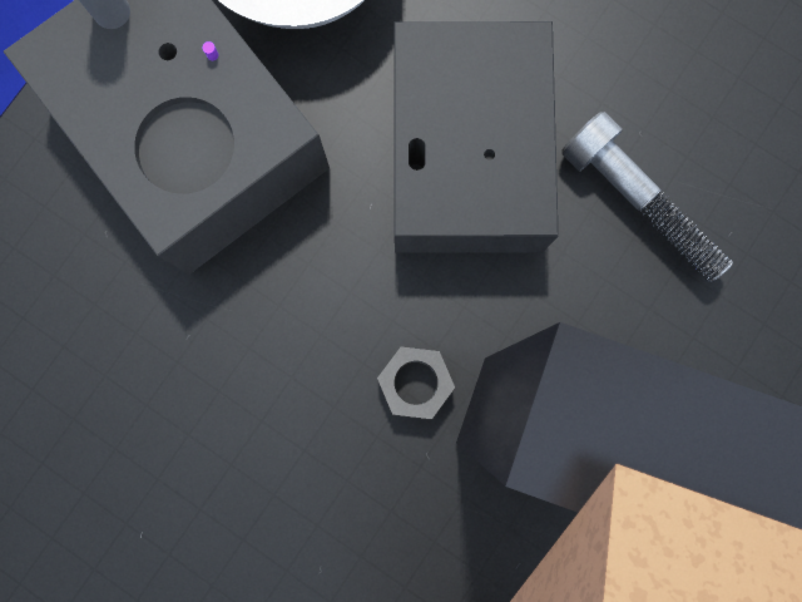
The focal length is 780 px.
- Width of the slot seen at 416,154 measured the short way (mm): 6 mm
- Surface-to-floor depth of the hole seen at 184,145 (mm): 5 mm
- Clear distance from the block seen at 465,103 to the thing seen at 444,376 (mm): 39 mm
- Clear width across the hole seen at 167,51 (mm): 7 mm
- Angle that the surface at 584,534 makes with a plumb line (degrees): 0 degrees
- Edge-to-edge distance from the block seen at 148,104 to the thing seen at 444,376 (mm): 76 mm
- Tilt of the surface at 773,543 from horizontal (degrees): 38 degrees
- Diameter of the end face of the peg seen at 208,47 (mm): 4 mm
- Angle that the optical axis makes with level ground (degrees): 83 degrees
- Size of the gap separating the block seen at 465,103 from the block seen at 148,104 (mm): 27 mm
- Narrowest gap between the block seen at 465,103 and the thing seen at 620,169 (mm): 7 mm
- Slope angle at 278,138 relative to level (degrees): 0 degrees
